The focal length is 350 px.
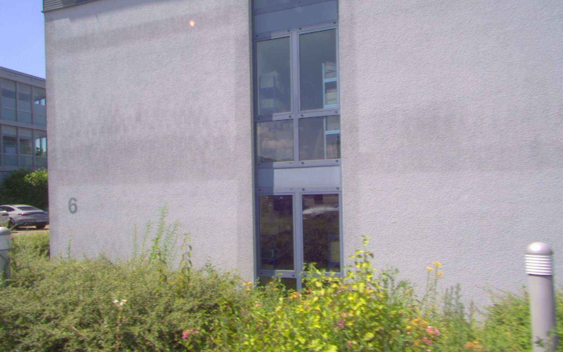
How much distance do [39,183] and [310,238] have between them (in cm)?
2445

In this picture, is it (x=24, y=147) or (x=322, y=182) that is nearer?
(x=322, y=182)

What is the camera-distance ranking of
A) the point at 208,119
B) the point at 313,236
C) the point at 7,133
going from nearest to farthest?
1. the point at 208,119
2. the point at 313,236
3. the point at 7,133

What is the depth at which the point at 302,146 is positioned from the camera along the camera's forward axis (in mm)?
8129

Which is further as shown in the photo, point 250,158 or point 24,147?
point 24,147

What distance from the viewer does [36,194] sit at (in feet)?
84.8

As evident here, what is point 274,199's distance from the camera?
351 inches

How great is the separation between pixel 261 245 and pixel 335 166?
7.55 ft

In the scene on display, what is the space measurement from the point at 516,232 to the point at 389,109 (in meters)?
2.97

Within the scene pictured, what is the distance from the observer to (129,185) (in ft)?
27.3

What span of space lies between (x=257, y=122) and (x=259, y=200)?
5.31 feet

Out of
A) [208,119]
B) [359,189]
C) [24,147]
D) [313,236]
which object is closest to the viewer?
[359,189]

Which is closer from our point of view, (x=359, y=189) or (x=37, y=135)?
(x=359, y=189)

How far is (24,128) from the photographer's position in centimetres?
2930

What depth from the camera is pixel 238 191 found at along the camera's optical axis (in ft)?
24.6

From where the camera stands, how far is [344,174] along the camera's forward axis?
680cm

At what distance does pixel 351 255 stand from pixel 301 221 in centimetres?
121

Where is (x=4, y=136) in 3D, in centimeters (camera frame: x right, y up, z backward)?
(-2223, 307, -2780)

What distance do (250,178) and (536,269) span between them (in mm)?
5374

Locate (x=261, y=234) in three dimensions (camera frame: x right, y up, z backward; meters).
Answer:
(-0.43, -1.24, -7.51)

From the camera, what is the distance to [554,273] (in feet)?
18.6

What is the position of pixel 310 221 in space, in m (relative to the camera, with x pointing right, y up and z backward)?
(0.95, -1.41, -11.09)

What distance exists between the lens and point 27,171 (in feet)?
86.4
